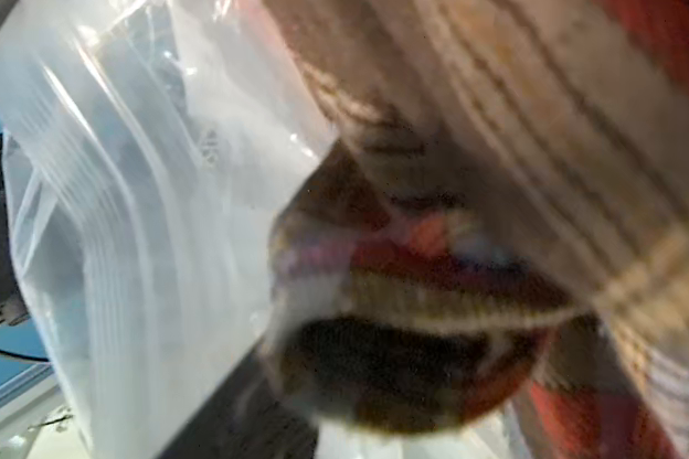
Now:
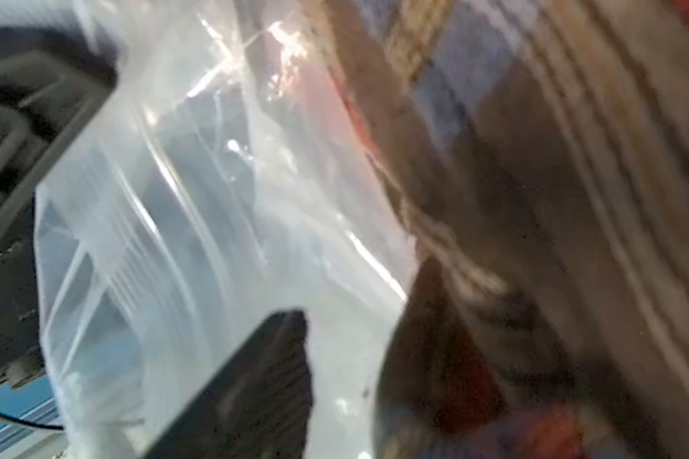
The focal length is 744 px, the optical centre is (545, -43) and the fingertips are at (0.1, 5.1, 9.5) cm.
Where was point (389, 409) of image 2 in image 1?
[285, 217]
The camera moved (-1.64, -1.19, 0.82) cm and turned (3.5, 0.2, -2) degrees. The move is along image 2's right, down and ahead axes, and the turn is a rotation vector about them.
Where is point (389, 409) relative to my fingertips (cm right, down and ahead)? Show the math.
Match in image 1: (285, 217)
Lens distortion: small
Without the rotation = (285, 217) rotated by (-3.5, -0.2, 2) degrees = (266, 260)
Disparity in y = 260 − 409 = -149 px
Pixels from centre = 260 − (-43) = 303 px
Depth = (focal length × move down − pixels from centre × move ahead) ÷ disparity = (744 × (-1.19) − 303 × 0.82) ÷ (-149) = (-885.36 − 248.46) ÷ (-149) = -1133.82 ÷ (-149) = 7.6 cm
Right of the camera ≈ -1.6 cm
Down from the camera ≈ 4.3 cm
Offset = (right, down, depth) − fingertips = (-1.6, 4.3, 7.6) − (0.1, 5.1, 9.5) = (-1.7, -0.8, -1.9) cm
Would closing now pinch that exact spot? maybe
